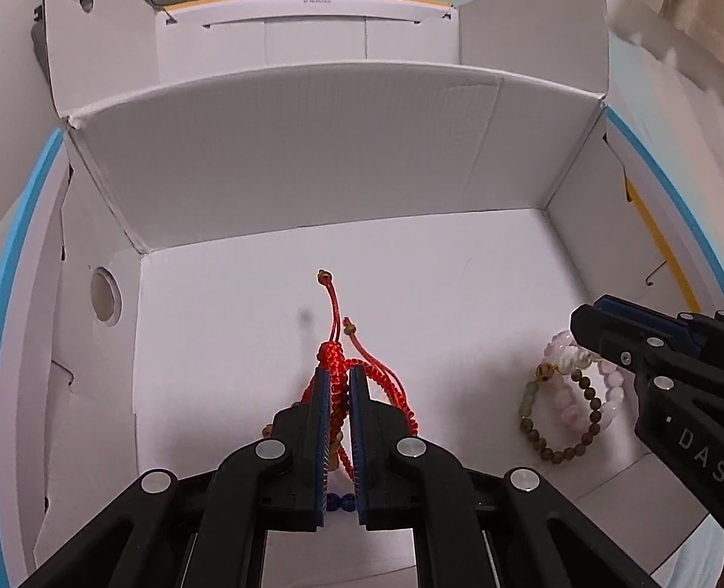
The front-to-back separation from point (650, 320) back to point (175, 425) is 0.064 meters.
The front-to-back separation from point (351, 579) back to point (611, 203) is 0.062 meters.
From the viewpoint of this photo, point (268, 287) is 0.227 meters away.
